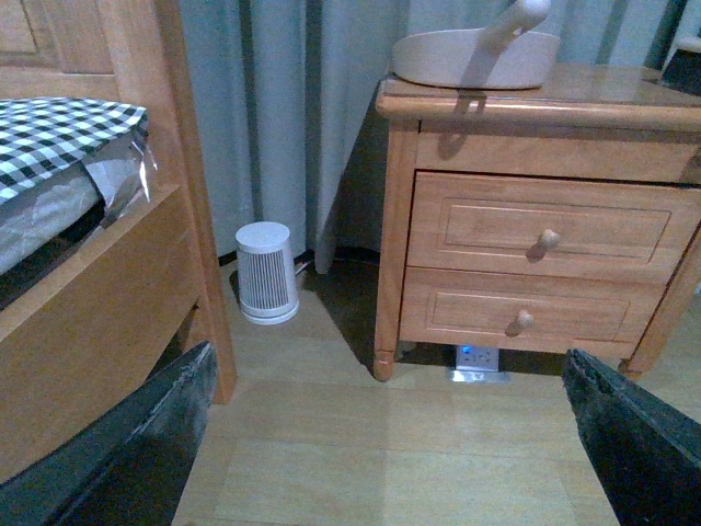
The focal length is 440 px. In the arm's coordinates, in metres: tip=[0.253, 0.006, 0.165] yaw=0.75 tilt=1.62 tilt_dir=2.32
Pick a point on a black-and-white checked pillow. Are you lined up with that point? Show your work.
Black-and-white checked pillow: pixel (60, 122)
Where the gripper would land, going straight down: below the picture
Offset right in the picture ≈ -0.269 m
Offset up in the picture ≈ 0.333 m
Picture right, in the arm's axes = (cos(yaw), sin(yaw)) = (cos(0.75), sin(0.75)) = (0.732, 0.682)
Picture up, in the arm's axes = (-sin(yaw), cos(yaw)) = (-0.682, 0.732)
Move = offset right × picture right + offset up × picture up = -0.269 × (0.732, 0.682) + 0.333 × (-0.682, 0.732) = (-0.424, 0.060) m
New position = tip + move = (0.253, 0.006) + (-0.424, 0.060) = (-0.171, 0.066) m
Length of the move = √((-0.424)² + 0.060²) = 0.428 m
Lined up (within 0.02 m)? 0.428 ≥ 0.02, so no
